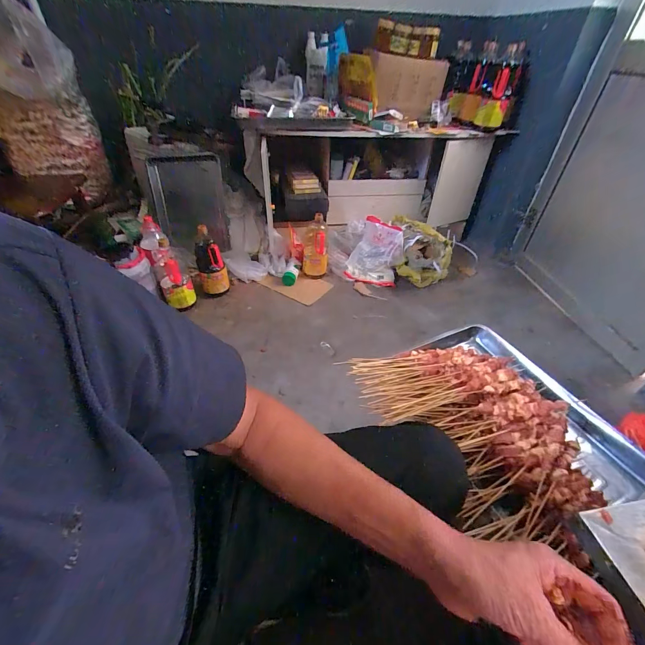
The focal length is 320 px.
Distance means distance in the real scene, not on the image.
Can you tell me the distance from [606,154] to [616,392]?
2.858ft

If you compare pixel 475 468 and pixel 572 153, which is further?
pixel 572 153

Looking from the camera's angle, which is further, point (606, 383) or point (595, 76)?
point (595, 76)

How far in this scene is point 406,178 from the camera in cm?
147.4

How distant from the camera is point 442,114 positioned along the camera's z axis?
138.9 centimetres

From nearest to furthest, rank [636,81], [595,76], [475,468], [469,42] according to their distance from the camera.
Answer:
[475,468], [636,81], [595,76], [469,42]

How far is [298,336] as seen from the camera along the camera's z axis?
3.904ft

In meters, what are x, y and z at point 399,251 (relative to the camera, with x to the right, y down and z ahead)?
(0.336, -0.311, 1.413)

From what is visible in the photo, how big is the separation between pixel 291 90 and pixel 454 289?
1087mm

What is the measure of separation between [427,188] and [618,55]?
2.307ft

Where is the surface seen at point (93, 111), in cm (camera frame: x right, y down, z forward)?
(-90.6, -83.5, 127.4)

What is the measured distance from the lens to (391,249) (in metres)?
1.419

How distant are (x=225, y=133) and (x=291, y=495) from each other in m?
1.359

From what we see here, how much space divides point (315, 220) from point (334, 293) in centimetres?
31.0

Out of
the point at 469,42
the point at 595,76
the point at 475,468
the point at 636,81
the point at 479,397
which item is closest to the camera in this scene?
the point at 475,468

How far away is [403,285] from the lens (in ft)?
4.691

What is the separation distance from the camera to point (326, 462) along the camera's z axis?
318 mm

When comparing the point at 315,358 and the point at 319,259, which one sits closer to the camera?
the point at 315,358

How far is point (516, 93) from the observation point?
1.268 m

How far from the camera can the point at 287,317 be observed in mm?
1267

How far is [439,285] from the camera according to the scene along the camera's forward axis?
1.449 m

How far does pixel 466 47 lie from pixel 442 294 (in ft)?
3.209

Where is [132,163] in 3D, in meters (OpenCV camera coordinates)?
(-0.817, -0.685, 1.386)
